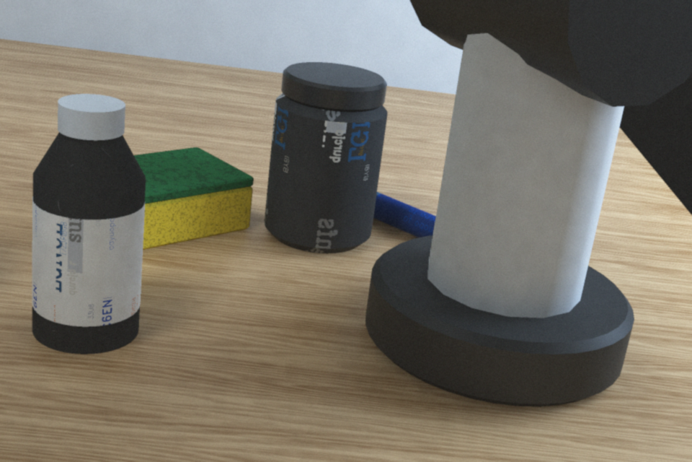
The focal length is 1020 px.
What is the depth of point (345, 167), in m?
0.606
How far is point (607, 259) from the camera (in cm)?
67.9
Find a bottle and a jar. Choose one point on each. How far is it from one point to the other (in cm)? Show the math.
Bottle: at (87, 231), depth ≈ 46.1 cm
Jar: at (326, 157), depth ≈ 60.1 cm
Gap across the image ≈ 11.4 cm
Depth gap = 60.1 - 46.1 = 14.0 cm
Distance = √(gap across the image² + depth gap²) = √(11.4² + 14.0²) = 18.1 cm
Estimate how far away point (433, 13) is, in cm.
49.3
